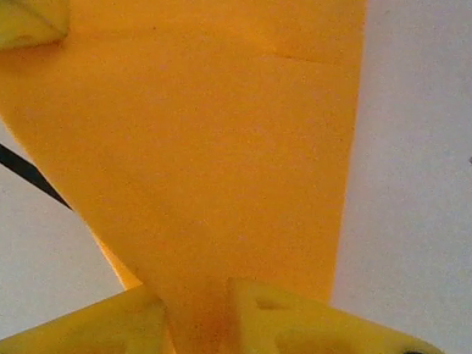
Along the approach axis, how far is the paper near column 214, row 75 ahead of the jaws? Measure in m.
0.040 meters
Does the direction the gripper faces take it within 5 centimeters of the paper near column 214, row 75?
yes
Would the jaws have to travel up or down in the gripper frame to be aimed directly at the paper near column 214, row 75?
up
